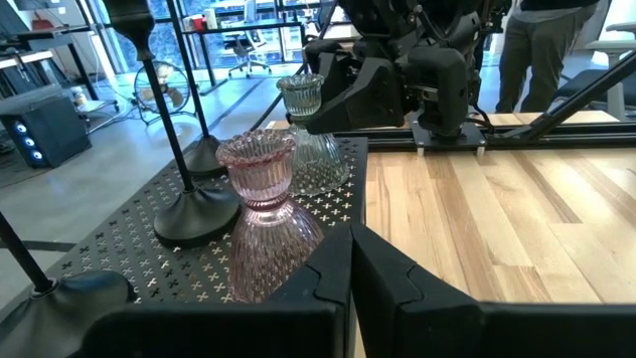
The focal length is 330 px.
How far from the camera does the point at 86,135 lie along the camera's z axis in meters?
3.051

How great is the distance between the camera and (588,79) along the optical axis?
5.871ft

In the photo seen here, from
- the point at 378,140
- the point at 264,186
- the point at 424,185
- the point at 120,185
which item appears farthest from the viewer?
the point at 120,185

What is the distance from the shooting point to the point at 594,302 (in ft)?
1.060

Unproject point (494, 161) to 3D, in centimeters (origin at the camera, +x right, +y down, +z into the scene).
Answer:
(31.7, -3.1, 57.9)

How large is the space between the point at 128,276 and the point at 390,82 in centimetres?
23.6

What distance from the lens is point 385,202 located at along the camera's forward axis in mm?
506

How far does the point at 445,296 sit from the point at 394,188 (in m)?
0.489

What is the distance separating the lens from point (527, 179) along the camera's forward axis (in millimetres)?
522

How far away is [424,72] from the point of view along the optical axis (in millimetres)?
232

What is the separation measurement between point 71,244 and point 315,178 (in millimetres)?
2130

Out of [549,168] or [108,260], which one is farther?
[549,168]

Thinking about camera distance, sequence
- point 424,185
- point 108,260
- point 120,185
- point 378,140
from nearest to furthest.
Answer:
point 108,260
point 424,185
point 378,140
point 120,185

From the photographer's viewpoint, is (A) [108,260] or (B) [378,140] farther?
(B) [378,140]

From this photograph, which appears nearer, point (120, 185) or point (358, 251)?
point (358, 251)

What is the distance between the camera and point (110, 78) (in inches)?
170.08

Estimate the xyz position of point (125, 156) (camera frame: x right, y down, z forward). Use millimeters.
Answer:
(-1705, -200, 2886)

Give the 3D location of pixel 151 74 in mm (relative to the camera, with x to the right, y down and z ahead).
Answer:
(-111, -69, 217)

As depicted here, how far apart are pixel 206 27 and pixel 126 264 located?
4.290 meters

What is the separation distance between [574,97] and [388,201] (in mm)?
380

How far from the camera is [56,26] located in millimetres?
3355

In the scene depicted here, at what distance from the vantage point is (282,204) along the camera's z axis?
0.175m

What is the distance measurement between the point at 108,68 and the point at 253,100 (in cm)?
208.4
